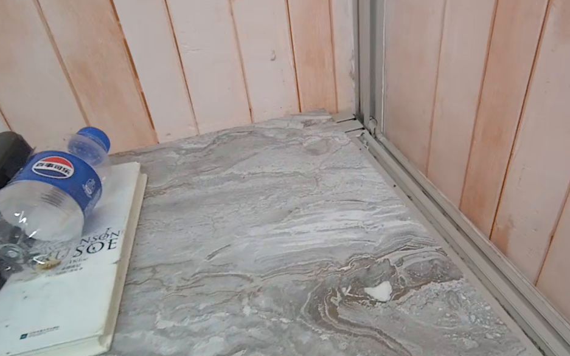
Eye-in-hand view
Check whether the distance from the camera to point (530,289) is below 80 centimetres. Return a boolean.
true
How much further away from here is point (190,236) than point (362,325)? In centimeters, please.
11.7 centimetres more distance.
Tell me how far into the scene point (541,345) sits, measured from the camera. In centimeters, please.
26.4 centimetres from the camera.
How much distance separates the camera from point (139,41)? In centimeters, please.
Roughly 51.9 centimetres.
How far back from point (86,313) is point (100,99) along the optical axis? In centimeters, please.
by 21.9 centimetres
